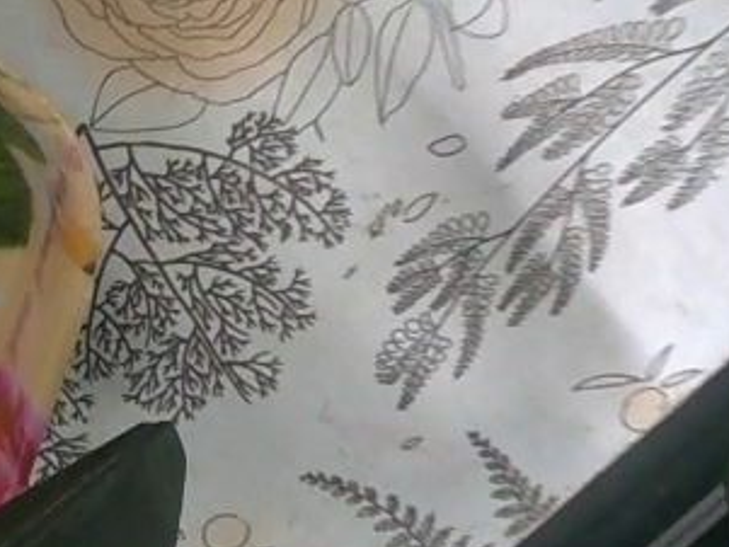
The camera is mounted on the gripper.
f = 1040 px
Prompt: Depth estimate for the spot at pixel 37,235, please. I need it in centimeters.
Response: 15.0 centimeters

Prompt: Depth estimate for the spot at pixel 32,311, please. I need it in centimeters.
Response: 15.2 centimeters

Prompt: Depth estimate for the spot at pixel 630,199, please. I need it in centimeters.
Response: 16.4 centimeters

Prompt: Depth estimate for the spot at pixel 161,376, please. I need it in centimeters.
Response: 16.2 centimeters

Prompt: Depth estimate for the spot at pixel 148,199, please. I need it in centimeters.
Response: 15.4 centimeters

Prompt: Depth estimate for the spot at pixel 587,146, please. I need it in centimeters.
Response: 16.0 centimeters

